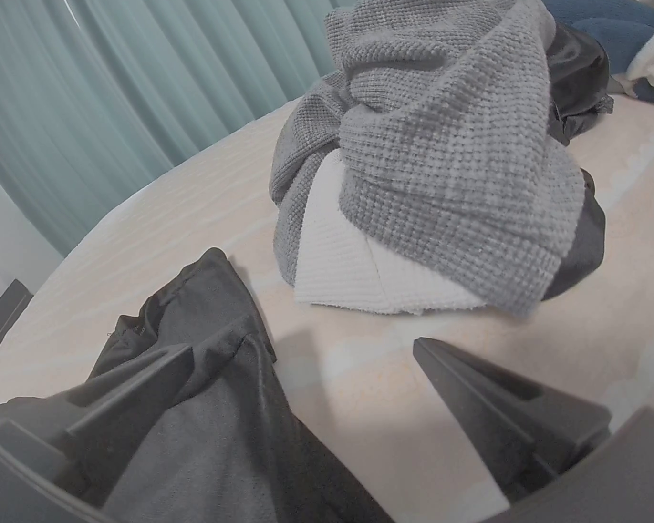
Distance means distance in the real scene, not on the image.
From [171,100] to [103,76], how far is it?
0.465 meters

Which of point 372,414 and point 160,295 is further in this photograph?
point 160,295

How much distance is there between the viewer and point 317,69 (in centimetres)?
101.8

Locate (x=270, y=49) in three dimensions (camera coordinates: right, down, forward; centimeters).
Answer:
(-25.1, -101.9, 90.7)

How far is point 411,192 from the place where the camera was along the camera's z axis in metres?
0.071

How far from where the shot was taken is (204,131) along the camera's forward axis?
113.1 centimetres

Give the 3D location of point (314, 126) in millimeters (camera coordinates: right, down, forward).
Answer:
(-8, -95, 158)

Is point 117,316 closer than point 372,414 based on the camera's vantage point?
No

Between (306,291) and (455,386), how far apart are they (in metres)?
0.079

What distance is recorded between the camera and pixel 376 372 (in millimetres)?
106

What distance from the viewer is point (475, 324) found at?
0.334ft

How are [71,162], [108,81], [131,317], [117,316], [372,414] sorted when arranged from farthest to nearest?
1. [71,162]
2. [108,81]
3. [117,316]
4. [131,317]
5. [372,414]

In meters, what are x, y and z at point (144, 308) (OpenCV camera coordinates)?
(-0.147, 0.044, 0.171)

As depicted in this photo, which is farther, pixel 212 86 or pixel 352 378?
pixel 212 86

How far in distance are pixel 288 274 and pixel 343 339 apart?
0.051 meters

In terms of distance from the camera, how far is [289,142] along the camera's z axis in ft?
0.572

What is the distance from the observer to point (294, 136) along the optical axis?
169mm

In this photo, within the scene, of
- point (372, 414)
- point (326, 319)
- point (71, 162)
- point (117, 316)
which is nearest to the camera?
point (372, 414)

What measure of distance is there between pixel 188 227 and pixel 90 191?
1.796 metres

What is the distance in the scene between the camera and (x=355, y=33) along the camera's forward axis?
0.105 m

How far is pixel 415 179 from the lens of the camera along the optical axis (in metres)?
0.069

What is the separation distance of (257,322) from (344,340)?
1.99 inches

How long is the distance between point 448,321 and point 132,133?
1.686m
